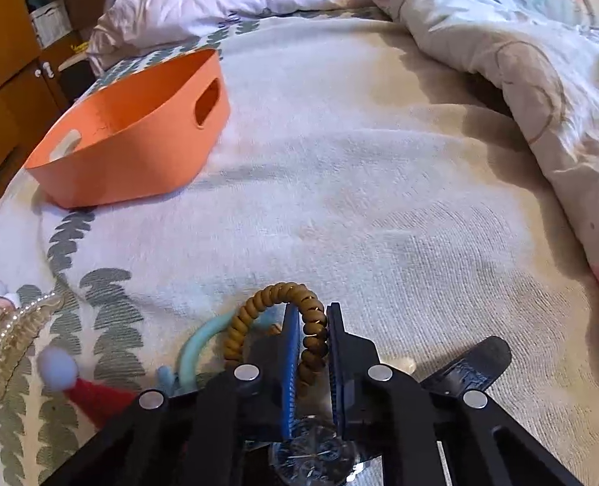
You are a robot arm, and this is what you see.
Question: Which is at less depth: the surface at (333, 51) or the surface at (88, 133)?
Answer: The surface at (88, 133) is closest.

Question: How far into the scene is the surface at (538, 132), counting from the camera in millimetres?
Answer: 167 millimeters from the camera.

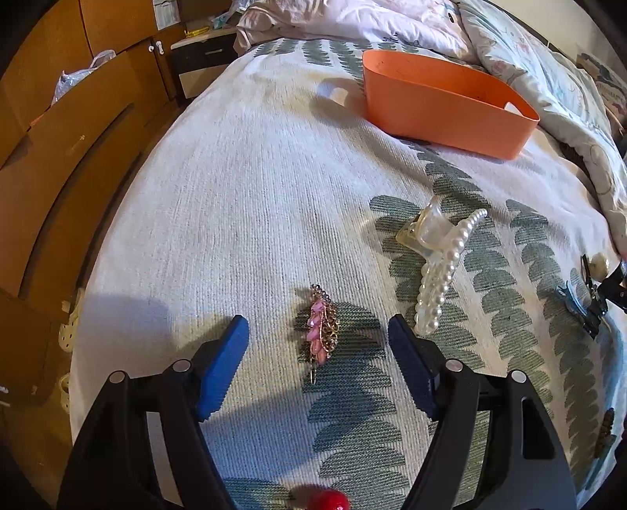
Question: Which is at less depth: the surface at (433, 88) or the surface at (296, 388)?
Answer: The surface at (296, 388) is closest.

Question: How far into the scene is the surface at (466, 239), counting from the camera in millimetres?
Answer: 126 millimeters from the camera.

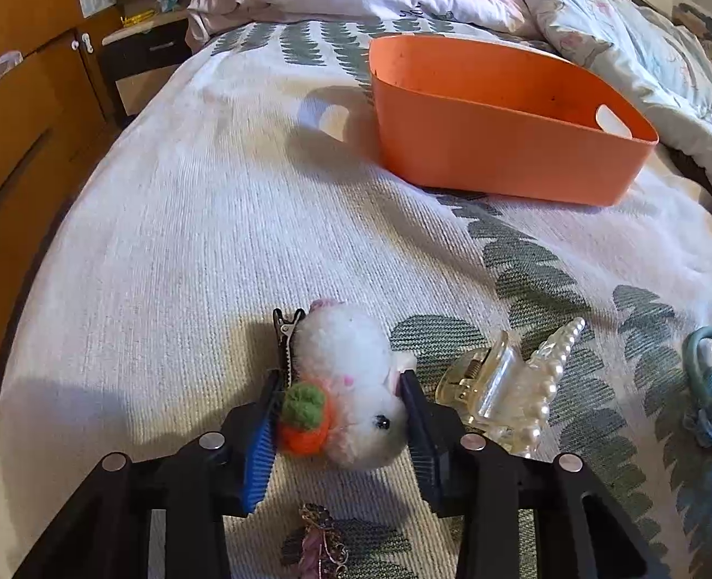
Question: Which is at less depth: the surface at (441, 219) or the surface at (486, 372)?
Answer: The surface at (486, 372) is closest.

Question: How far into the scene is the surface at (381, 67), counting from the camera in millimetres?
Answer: 216 millimeters from the camera.

